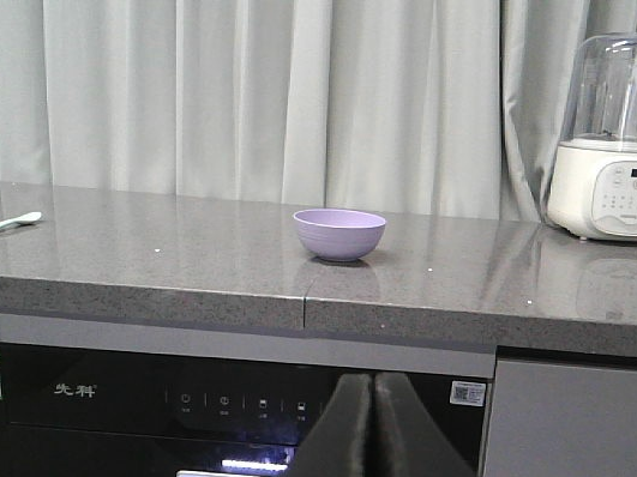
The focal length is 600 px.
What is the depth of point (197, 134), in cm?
128.4
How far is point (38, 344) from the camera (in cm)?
72.7
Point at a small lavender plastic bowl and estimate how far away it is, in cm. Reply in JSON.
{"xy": [340, 234], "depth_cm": 80.0}
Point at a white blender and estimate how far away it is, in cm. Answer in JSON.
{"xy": [617, 168], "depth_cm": 105.1}
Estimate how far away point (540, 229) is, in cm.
121.4
